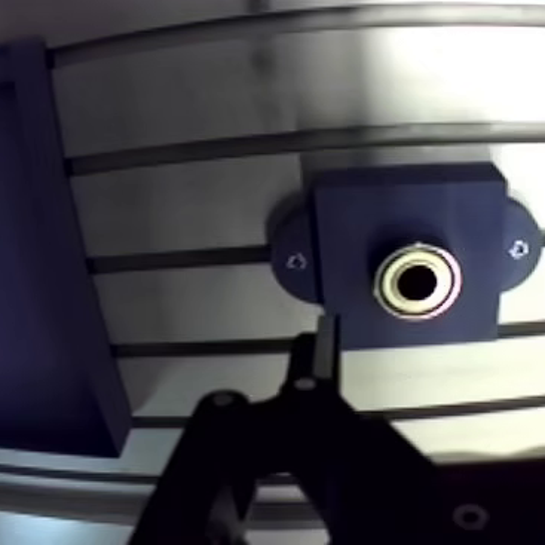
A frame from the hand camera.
Placing ten identical items end to end, which would make the longer row: ten of the bearing or the housing? Answer in JSON. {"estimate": "the housing"}
Which item needs only a narrow doorway for the arm to carry it through, the bearing or the housing? Answer in JSON. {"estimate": "the bearing"}
